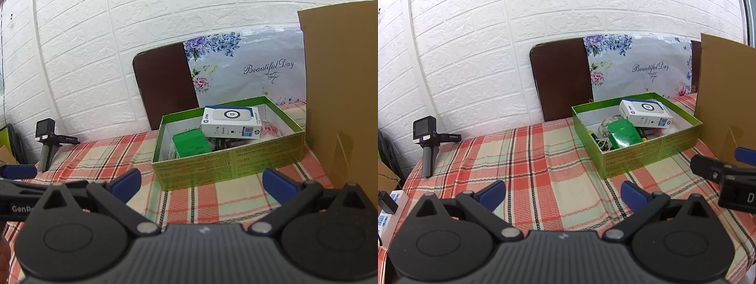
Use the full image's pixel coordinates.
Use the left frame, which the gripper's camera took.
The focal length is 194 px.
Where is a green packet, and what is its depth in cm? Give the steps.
Location: (192, 145)
Edge pixels: (174, 147), (206, 139)
Size in the image = sqrt((206 - 174)**2 + (147 - 139)**2) = 33 px
True size ~ 6.1 cm
Depth = focal length * true size / size in the image = 194 * 6.1 / 33 = 35.9 cm
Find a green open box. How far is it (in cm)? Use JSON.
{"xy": [233, 161], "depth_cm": 32.3}
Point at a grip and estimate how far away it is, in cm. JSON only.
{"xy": [45, 143], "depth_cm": 50.1}
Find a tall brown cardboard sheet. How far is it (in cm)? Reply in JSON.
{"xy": [355, 101], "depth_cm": 17.9}
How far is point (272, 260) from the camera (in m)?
0.04
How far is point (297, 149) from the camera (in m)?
0.33
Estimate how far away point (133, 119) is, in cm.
62.5
